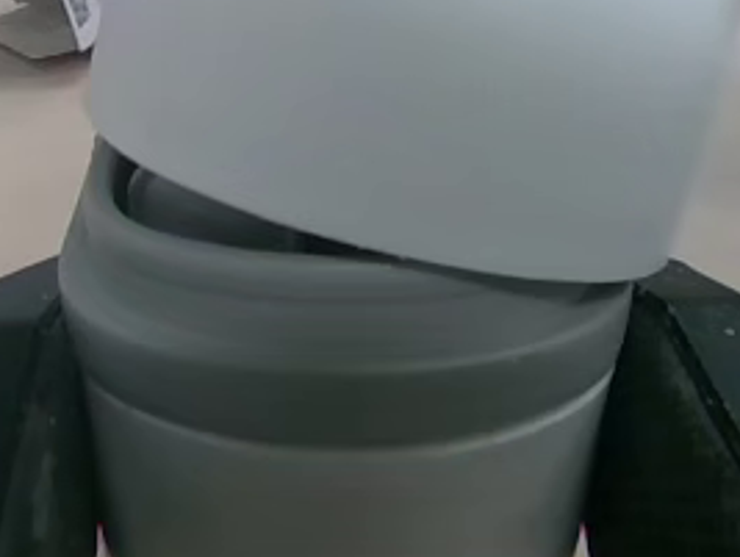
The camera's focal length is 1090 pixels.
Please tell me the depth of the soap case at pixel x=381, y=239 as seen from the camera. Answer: ~6.7 cm
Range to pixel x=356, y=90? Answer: ~6.5 cm
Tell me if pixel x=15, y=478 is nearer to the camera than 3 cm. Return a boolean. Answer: false
